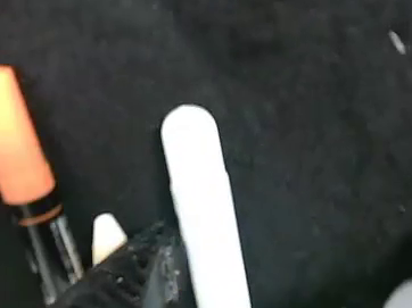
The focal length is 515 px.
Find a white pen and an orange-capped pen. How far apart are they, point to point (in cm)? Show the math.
White pen: at (208, 277), depth ≈ 11.4 cm
Orange-capped pen: at (10, 133), depth ≈ 10.4 cm
Difference in the image plane ≈ 5.0 cm
Depth difference = 11.4 − 10.4 = 1.0 cm
Total distance = √(difference in the image plane² + depth difference²) = √(5.0² + 1.0²) = 5.1 cm
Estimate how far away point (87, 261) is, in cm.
12.4
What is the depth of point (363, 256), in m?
0.12
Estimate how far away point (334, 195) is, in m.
0.12
